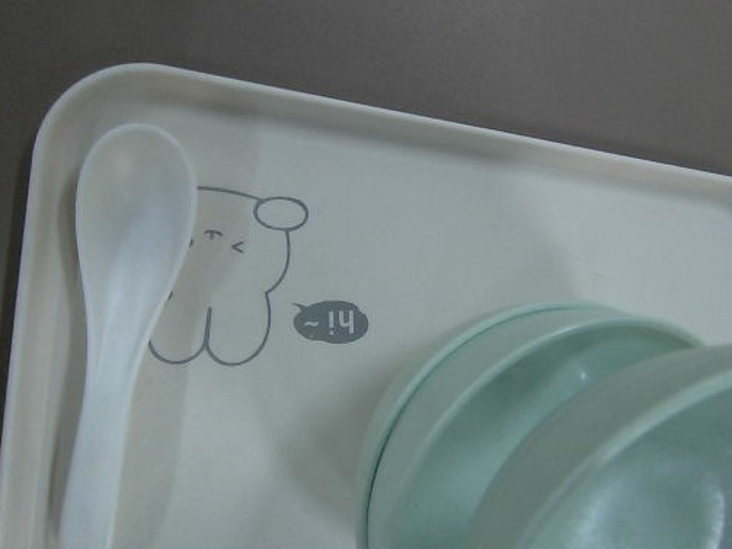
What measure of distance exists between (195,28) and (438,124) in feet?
0.299

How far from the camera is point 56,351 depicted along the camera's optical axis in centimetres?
23.0

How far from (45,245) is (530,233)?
0.175 m

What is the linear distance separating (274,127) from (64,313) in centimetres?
9.4

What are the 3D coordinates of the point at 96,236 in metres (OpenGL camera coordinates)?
(-0.087, 0.012, -0.225)

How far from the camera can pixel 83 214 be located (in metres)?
0.223

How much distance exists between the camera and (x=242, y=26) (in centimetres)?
23.7

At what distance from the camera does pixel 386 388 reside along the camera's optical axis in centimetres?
25.9

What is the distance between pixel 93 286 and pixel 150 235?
0.025 meters

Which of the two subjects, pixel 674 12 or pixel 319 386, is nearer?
pixel 319 386

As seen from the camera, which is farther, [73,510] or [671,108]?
[671,108]

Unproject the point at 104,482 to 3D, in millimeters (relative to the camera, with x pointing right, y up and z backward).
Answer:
(-88, -70, -234)

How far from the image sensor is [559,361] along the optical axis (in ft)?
0.821

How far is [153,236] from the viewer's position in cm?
22.7

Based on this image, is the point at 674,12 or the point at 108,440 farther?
the point at 674,12

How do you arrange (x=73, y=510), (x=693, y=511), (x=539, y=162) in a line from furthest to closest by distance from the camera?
(x=539, y=162) > (x=73, y=510) > (x=693, y=511)

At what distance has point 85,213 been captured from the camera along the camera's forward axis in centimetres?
22.3

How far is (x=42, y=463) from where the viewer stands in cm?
23.1

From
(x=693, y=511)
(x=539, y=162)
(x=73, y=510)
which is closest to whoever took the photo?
(x=693, y=511)

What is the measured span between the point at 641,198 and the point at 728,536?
0.441 feet

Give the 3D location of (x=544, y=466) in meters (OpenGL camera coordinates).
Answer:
(0.043, -0.046, -0.161)

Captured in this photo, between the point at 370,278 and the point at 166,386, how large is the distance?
8.1 cm

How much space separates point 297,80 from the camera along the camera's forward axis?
0.242m
